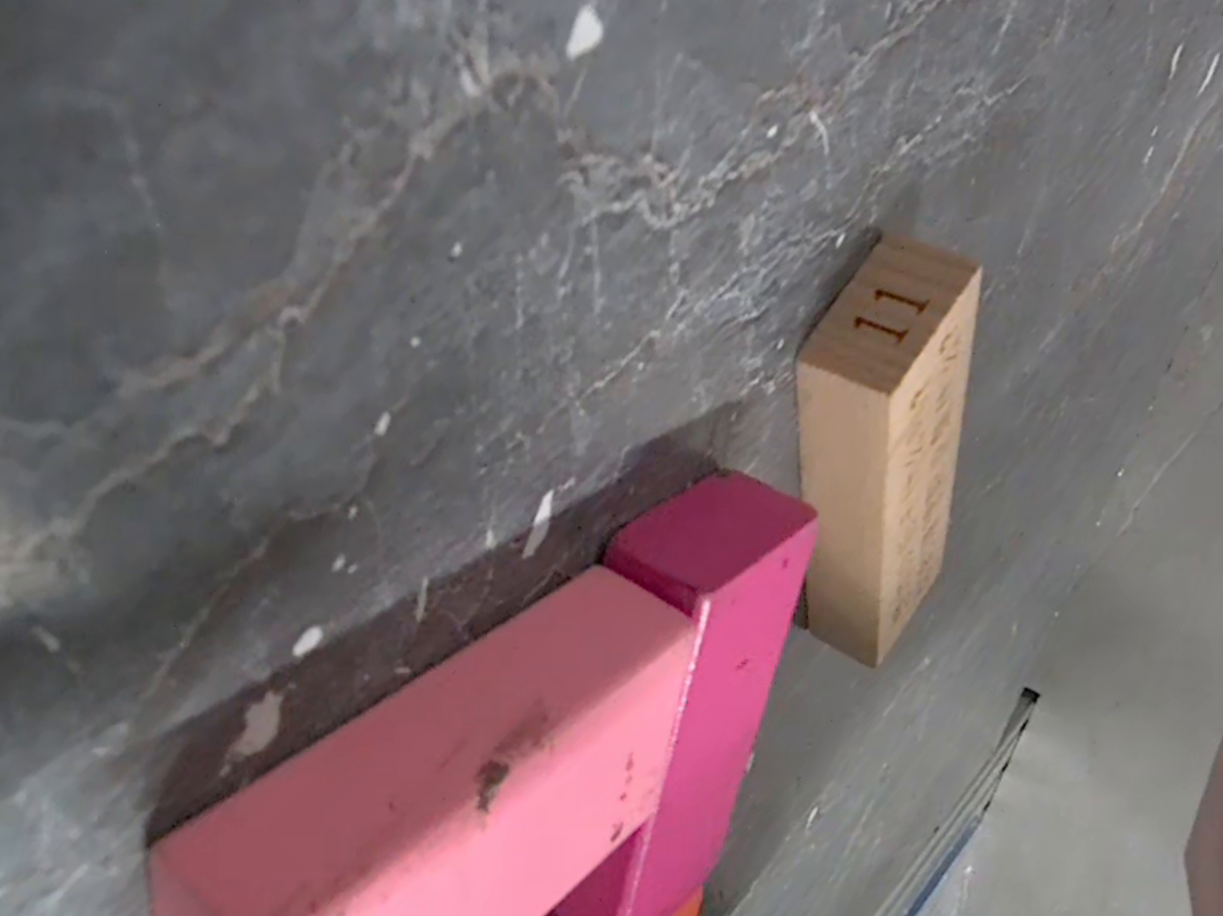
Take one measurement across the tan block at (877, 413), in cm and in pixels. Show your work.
Physical size ≈ 6.6 cm
Opposite edges: (845, 651), (901, 240)
Size in the image = sqrt((901 - 845)^2 + (651 - 240)^2) = 415 px
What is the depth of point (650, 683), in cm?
11.4
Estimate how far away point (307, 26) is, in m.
0.07
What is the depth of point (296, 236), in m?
0.07
